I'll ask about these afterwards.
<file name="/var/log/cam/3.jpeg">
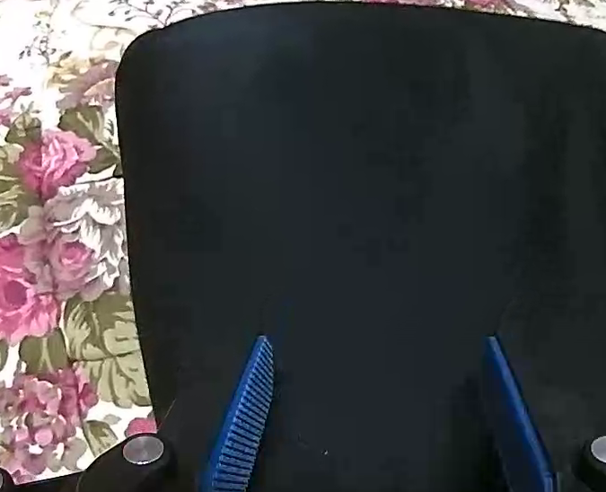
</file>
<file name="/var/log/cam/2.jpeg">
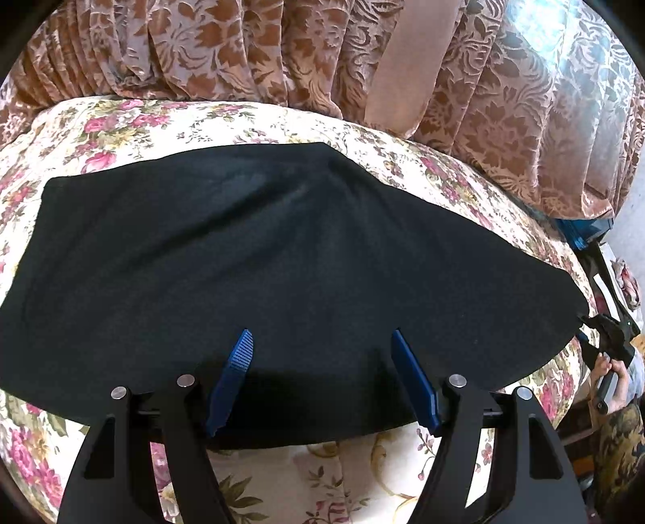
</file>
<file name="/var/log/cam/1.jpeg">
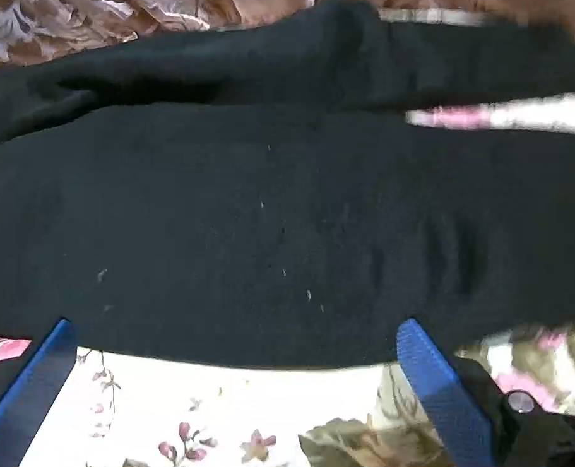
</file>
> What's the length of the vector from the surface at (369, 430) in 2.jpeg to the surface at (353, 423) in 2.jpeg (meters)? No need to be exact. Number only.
0.01
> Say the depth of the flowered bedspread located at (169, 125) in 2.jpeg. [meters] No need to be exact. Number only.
0.26
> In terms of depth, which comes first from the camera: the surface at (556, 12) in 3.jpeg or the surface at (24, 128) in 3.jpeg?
surface at (24, 128) in 3.jpeg
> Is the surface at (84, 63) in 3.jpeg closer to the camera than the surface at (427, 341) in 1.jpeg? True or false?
false
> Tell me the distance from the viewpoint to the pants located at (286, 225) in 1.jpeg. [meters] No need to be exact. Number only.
0.22
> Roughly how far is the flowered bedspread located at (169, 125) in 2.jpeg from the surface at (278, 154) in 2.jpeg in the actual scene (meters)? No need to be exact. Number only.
0.21
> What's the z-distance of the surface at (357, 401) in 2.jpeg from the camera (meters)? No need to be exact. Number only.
0.12
